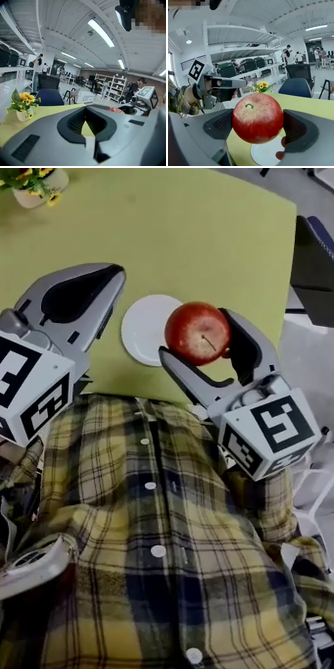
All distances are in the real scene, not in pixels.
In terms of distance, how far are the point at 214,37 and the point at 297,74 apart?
1704mm

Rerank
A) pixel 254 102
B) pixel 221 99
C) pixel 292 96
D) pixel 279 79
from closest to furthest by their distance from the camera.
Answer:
pixel 254 102
pixel 221 99
pixel 292 96
pixel 279 79

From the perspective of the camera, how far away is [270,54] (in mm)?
1967

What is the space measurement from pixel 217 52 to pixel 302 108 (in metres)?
1.025

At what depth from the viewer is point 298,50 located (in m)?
3.352

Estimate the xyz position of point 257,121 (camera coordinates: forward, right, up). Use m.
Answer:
(0.062, 0.007, -0.045)

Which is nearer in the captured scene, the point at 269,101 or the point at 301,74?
the point at 269,101

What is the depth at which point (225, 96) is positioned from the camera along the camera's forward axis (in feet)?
0.692

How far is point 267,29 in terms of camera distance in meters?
1.786

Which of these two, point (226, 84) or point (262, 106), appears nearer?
point (262, 106)

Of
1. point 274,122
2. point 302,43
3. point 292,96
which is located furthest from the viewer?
point 302,43

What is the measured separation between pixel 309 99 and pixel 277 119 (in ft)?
1.609

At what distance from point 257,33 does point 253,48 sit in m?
0.551

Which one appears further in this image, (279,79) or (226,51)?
(279,79)

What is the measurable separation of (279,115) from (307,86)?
74.9cm

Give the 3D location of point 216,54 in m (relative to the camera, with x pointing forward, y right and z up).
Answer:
(0.743, -0.505, 0.398)

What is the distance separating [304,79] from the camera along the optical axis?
549 mm

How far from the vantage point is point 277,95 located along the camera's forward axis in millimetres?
529

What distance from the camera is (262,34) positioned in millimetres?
1135

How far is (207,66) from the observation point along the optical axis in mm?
174

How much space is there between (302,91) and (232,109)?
2.514 feet

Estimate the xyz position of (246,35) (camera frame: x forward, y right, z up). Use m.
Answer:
(1.106, -0.124, 1.063)

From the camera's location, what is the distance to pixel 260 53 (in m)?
1.474
